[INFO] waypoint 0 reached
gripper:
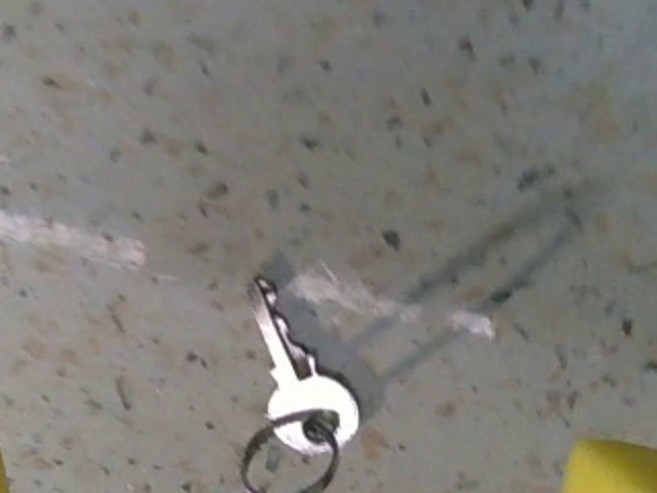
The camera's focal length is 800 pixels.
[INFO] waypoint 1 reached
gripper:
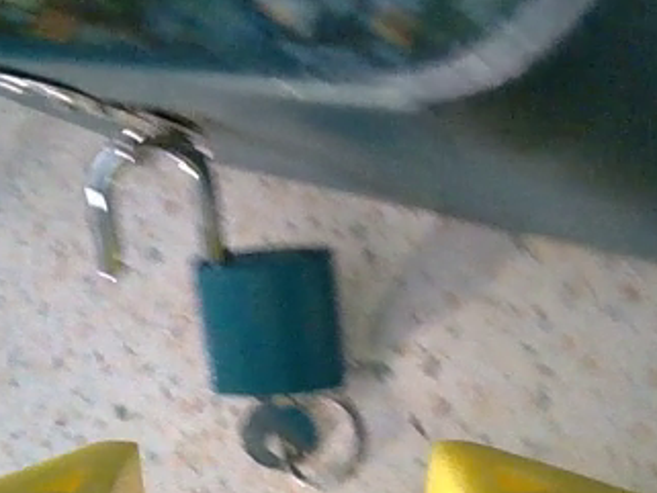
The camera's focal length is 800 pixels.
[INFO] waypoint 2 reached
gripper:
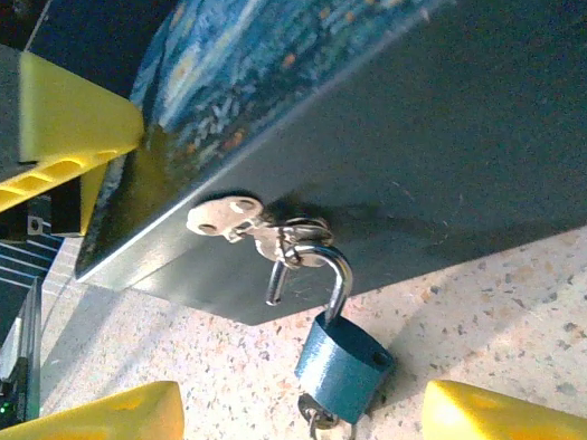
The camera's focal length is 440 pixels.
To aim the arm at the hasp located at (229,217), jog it 1.7 cm to the left and 3.1 cm up.
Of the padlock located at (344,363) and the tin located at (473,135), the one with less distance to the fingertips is the padlock.
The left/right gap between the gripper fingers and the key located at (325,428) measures 0.8 cm to the right.
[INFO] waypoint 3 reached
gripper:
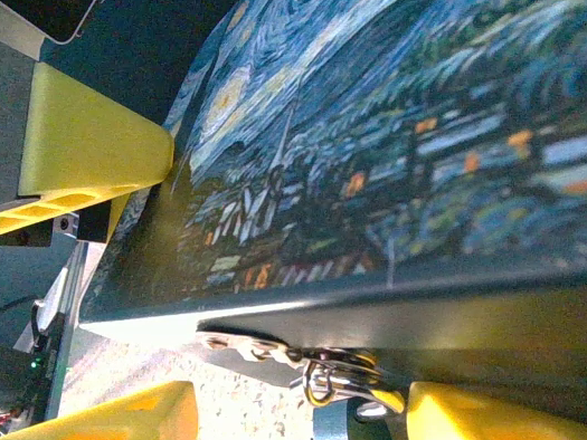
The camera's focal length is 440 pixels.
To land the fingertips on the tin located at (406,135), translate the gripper 1.1 cm to the right, 6.1 cm up and 2.0 cm back.
